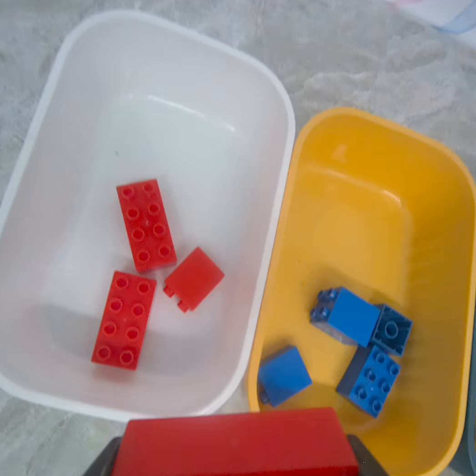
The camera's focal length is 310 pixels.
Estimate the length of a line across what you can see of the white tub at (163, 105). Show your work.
Real span: about 24.5 cm
Edges: (78, 412), (211, 39)
Span in pixels = sqrt((211 - 78)^2 + (412 - 39)^2) = 396 px
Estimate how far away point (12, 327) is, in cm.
19.8
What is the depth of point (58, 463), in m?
0.224
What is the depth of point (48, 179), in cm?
20.8
